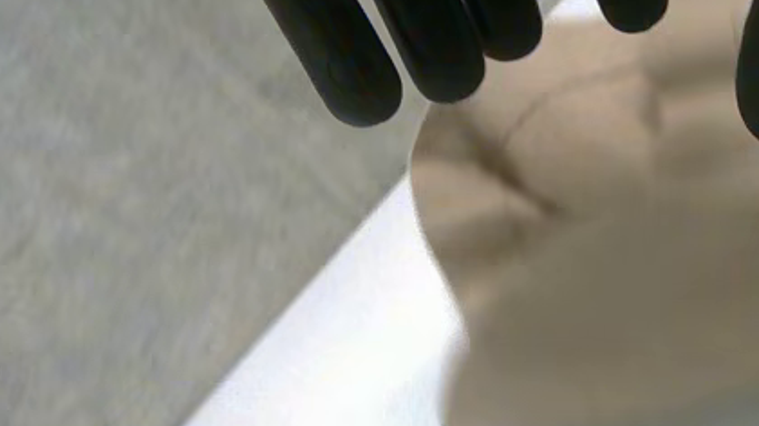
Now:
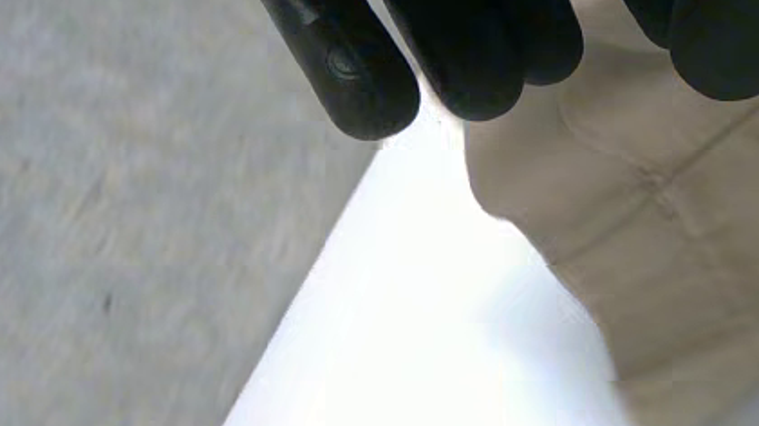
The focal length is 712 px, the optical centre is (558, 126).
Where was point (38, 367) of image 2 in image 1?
out of view
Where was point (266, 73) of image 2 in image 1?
[236, 155]
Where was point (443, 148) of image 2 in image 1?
[397, 275]
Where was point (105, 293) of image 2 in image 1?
out of view
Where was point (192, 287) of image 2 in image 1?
[94, 371]
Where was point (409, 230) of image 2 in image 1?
[339, 359]
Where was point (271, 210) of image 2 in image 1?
[204, 300]
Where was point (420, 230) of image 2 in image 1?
[350, 363]
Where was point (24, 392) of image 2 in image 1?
out of view
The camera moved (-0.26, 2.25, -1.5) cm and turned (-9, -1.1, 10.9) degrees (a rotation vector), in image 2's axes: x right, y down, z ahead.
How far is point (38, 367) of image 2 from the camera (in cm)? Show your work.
Match in image 1: out of view, so can't triangulate
Estimated depth ≈ 41.2 cm
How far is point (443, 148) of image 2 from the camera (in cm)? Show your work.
Match in image 1: (397, 275)
Lens distortion: small
Corrected for the turn = (397, 275) rotated by (9, 1.1, -10.9) degrees = (435, 187)
Parallax in y = 187 - 148 = 39 px
Pixels from centre = 187 - 126 = 61 px
Depth = (focal length * move down - pixels from centre * move ahead) / parallax = (712 * 2.25 - 61 * (-1.5)) / 39 = (1602 - (-91.5)) / 39 = 1693.5 / 39 = 43.4 cm
